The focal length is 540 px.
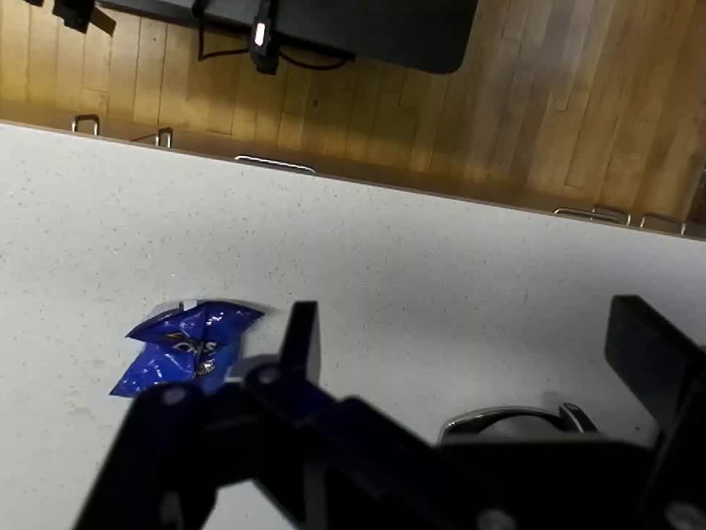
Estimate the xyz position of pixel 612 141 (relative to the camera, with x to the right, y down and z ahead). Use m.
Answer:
(0.760, -0.360, 1.568)

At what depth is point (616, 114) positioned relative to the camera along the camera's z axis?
154.3 cm

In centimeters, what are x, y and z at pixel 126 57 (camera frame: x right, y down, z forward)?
(-55.3, -50.7, 132.8)

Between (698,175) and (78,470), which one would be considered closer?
(78,470)

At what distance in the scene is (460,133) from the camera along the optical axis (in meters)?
1.492

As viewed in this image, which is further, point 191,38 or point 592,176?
point 592,176

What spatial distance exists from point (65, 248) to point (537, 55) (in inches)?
52.47

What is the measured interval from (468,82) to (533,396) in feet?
3.357

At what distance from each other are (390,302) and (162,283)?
245 millimetres

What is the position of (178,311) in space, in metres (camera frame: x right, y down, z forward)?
(-0.182, 0.049, 0.565)

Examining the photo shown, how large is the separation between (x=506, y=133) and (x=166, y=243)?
1196 millimetres

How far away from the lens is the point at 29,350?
558mm

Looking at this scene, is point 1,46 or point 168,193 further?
point 1,46

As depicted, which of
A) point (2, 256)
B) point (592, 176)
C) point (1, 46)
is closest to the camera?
point (2, 256)

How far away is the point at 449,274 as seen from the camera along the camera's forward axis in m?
0.611

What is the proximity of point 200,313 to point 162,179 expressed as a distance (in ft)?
0.463

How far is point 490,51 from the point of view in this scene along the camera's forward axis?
4.719 ft

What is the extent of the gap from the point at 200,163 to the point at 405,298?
0.262 metres

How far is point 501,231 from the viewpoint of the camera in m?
0.606

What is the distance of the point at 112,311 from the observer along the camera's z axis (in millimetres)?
560

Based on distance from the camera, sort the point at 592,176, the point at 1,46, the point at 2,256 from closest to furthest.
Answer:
1. the point at 2,256
2. the point at 1,46
3. the point at 592,176

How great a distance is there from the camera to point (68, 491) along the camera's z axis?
613 mm

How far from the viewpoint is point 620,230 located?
62.6cm
